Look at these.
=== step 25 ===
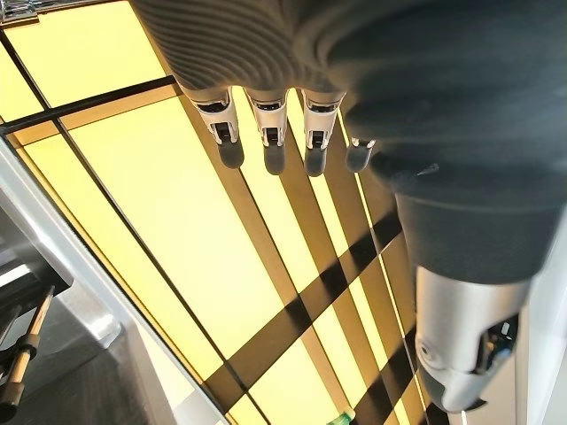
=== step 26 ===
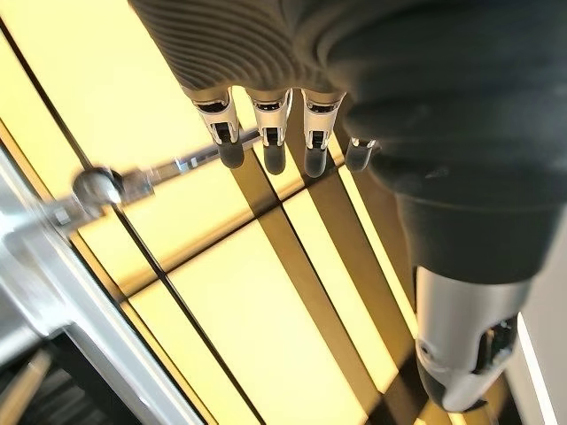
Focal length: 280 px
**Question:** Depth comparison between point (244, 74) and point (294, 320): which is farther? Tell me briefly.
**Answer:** Point (294, 320), I'd say.

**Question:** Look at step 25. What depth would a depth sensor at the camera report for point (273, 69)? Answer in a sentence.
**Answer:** The depth is 72 millimetres.

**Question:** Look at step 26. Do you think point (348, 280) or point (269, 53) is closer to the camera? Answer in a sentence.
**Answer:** That's point (269, 53).

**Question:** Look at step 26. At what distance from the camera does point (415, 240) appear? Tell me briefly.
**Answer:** Somewhere near 69 millimetres.

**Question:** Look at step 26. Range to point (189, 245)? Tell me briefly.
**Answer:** Approximately 591 millimetres.

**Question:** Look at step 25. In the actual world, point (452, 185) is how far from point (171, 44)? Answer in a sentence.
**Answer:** The distance is about 78 millimetres.

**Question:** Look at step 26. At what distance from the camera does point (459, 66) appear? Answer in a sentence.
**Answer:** That's 46 millimetres.

